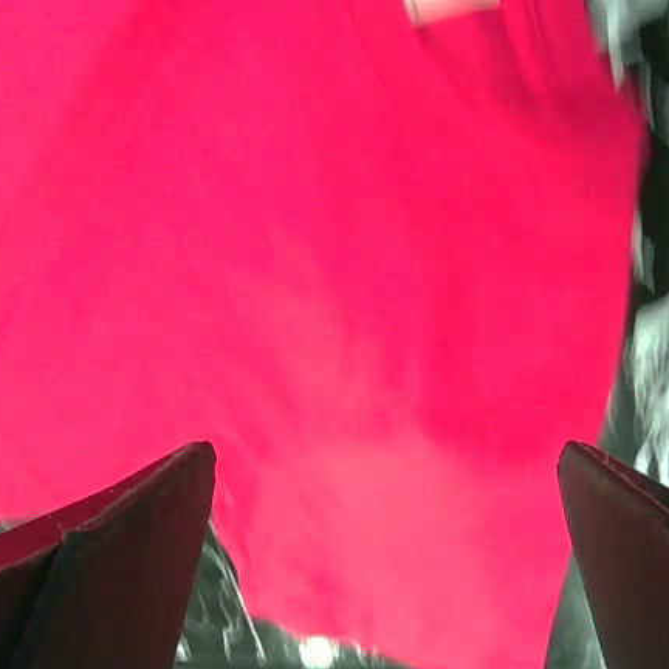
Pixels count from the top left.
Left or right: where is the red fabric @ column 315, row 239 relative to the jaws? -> It's left for the red fabric.
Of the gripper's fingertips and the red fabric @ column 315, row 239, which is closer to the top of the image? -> The red fabric @ column 315, row 239 is closer to the top edge than the gripper's fingertips.
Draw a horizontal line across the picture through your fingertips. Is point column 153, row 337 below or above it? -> In the picture, point column 153, row 337 is above the fingertips.
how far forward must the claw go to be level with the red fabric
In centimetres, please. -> That'd be 13.7 centimeters.
